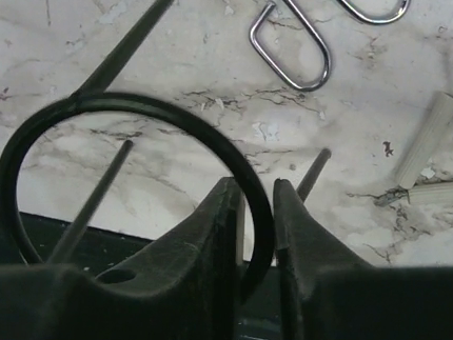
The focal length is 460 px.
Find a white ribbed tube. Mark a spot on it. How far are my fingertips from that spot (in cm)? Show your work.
Where the fingertips would meet: pixel (258, 189), depth: about 14.9 cm
White ribbed tube: pixel (421, 148), depth: about 24.6 cm
Forward = object depth - fingertip depth = 24.6 - 14.9 = 9.7 cm
Right of the fingertips: about 8.5 cm
Down from the fingertips: about -0.9 cm
Distance = sqrt(forward^2 + right^2 + down^2) = sqrt(9.7^2 + 8.5^2 + (-0.9)^2) = 12.9 cm
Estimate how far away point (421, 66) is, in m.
0.231
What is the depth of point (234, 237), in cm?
12.0
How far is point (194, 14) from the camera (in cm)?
23.1
